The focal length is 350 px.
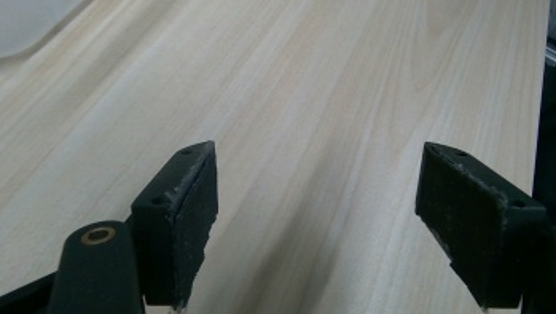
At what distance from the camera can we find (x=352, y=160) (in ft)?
0.492

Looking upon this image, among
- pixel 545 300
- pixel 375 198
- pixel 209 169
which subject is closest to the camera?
pixel 545 300

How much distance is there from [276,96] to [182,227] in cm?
9.8

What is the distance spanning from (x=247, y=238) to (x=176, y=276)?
0.211 ft

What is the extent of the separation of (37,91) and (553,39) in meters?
1.627

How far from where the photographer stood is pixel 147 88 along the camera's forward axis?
14.6cm

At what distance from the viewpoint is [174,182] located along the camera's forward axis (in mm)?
71

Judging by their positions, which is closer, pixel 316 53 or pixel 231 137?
pixel 231 137

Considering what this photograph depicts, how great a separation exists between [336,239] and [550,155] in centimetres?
19.8

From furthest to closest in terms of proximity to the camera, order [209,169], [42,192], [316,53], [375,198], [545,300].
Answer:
[316,53] > [375,198] > [42,192] > [209,169] > [545,300]

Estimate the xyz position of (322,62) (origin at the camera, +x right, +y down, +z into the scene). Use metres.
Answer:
(0.022, -0.046, 0.168)

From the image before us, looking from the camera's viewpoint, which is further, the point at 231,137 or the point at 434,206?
the point at 231,137

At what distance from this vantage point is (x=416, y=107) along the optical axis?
0.167m

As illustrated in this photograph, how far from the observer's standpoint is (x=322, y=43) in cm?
17.2

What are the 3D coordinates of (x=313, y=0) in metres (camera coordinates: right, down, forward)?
(0.019, -0.084, 0.183)

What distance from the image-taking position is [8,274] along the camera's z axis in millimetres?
113

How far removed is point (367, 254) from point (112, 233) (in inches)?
3.95

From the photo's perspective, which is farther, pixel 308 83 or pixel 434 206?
pixel 308 83

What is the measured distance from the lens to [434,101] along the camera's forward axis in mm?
171

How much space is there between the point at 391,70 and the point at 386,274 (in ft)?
0.325

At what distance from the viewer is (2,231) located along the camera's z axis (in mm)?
117

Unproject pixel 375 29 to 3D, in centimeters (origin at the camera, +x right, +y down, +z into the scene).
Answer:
(5.2, -6.9, 18.2)

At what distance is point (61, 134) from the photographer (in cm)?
13.2
